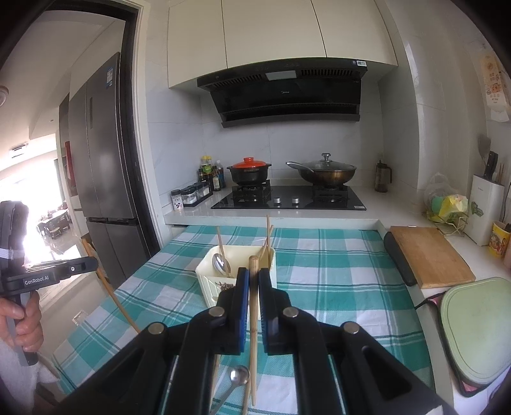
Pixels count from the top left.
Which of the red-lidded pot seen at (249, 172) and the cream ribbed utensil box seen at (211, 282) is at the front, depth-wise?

cream ribbed utensil box

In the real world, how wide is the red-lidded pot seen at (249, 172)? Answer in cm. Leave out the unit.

20.3

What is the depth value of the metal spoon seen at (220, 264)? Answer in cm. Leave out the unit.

48.0

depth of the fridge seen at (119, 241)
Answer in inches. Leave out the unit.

44.6

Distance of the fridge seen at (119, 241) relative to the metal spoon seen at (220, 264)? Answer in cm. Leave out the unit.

106.5

